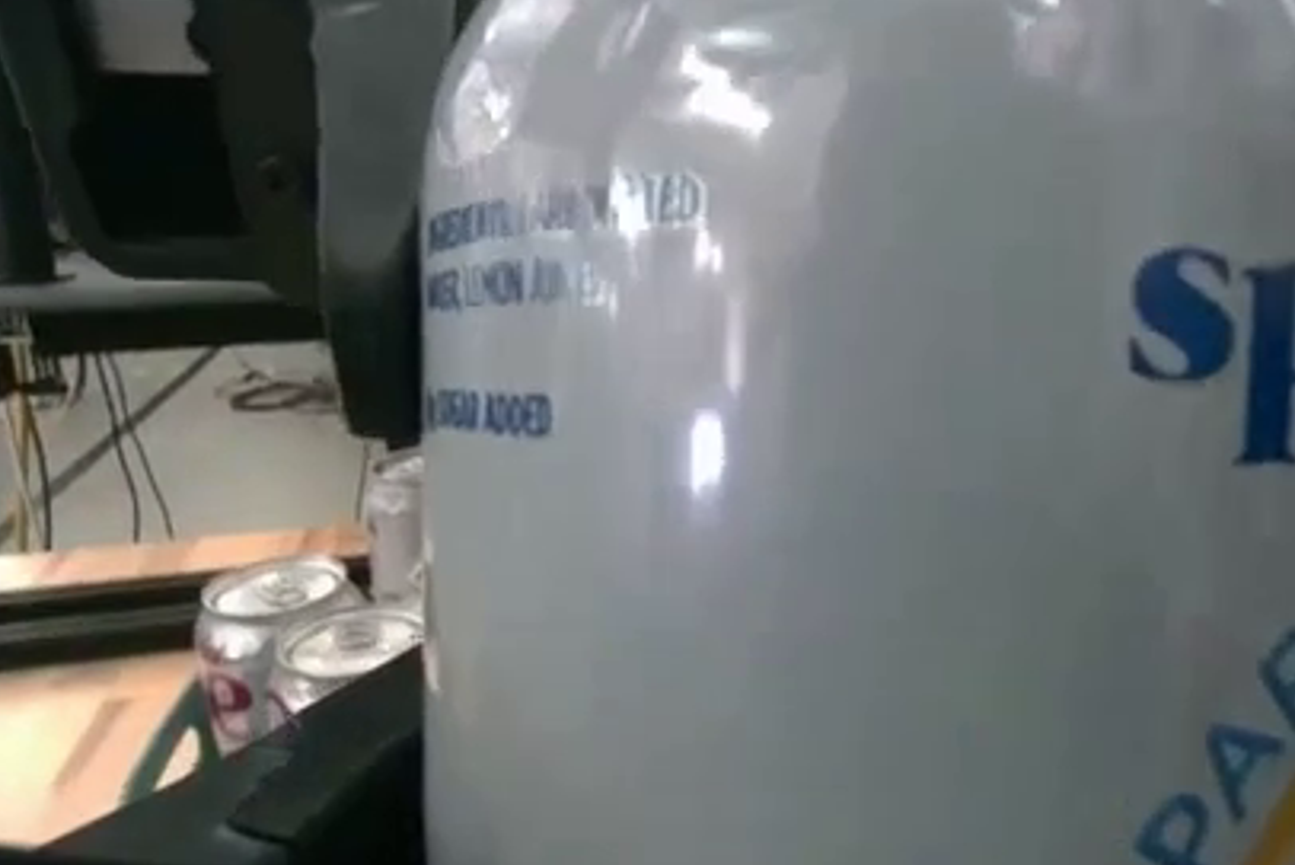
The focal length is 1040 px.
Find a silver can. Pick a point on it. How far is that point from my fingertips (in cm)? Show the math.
Where the fingertips would meet: pixel (851, 638), depth ≈ 11.0 cm
Silver can: pixel (282, 592), depth ≈ 41.1 cm
Ahead = object depth − fingertip depth = 41.1 − 11.0 = 30.1 cm
Right of the fingertips ≈ -19.9 cm
Down from the fingertips ≈ 3.5 cm
Distance = √(ahead² + right² + down²) = √(30.1² + (-19.9)² + 3.5²) = 36.3 cm
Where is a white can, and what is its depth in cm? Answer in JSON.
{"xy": [942, 237], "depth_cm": 5.1}
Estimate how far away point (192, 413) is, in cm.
367.8
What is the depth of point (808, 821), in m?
0.054
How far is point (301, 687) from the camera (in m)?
0.353
